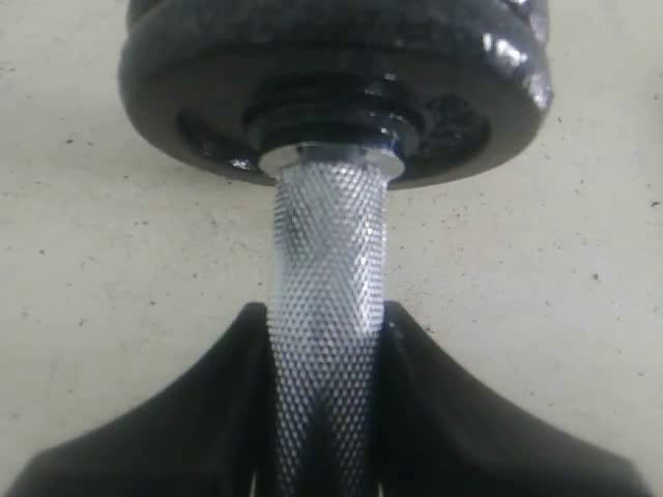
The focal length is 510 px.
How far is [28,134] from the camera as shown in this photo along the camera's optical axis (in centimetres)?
17.4

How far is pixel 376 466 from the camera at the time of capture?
0.101 m

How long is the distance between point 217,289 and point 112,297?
0.108ft

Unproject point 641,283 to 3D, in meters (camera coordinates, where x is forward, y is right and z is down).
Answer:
(0.211, 0.128, 0.024)

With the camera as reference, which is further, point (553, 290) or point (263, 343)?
point (553, 290)

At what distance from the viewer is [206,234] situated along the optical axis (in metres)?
0.179

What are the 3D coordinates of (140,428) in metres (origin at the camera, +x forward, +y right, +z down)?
(0.071, -0.026, 0.028)

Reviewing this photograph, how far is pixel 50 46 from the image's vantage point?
0.185 m

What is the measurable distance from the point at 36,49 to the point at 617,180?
0.238 m

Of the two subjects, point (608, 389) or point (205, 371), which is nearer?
point (205, 371)

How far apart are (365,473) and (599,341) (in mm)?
140

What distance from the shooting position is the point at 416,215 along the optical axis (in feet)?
0.655

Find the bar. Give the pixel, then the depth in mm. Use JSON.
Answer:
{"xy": [326, 259], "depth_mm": 96}

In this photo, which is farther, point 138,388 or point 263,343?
point 138,388

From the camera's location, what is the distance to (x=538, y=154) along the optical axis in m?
0.221

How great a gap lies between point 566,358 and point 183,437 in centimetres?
16.8

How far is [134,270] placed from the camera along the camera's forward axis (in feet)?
0.557

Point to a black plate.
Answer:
(332, 83)

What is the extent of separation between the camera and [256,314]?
11.0 centimetres
